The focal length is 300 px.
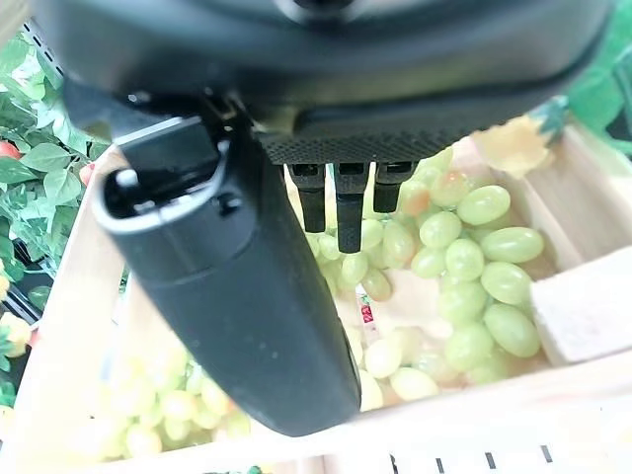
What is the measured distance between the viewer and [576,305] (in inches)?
3.51

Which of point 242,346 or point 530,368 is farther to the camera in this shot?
point 530,368

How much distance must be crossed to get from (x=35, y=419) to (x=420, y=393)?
0.774 ft

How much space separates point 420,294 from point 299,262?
146mm

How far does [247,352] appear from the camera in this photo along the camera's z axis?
6.7cm

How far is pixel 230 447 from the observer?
0.137 metres

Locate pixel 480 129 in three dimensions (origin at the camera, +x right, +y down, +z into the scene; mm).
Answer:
(33, -24, 61)

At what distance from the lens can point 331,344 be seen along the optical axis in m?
0.079

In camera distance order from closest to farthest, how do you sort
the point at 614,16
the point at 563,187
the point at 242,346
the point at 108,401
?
1. the point at 242,346
2. the point at 614,16
3. the point at 563,187
4. the point at 108,401

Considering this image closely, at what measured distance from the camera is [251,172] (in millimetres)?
56

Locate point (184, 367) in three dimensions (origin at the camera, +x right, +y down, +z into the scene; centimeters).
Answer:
(-9.0, 8.3, 20.2)

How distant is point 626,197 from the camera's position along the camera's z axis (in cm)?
10.8

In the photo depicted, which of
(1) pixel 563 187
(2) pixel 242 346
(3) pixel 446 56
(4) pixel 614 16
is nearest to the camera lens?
(3) pixel 446 56

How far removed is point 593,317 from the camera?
8.6cm

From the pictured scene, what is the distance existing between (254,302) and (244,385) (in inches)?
1.03

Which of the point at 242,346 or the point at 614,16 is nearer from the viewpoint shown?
the point at 242,346

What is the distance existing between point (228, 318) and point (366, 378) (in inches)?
5.51

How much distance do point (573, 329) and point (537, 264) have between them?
9.4cm

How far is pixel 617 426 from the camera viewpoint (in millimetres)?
153

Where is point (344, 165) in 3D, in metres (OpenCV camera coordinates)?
(0.011, -0.031, 0.115)

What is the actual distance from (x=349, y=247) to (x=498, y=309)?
0.091 metres

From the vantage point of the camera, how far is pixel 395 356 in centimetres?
17.9

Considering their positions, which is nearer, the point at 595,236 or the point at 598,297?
the point at 598,297
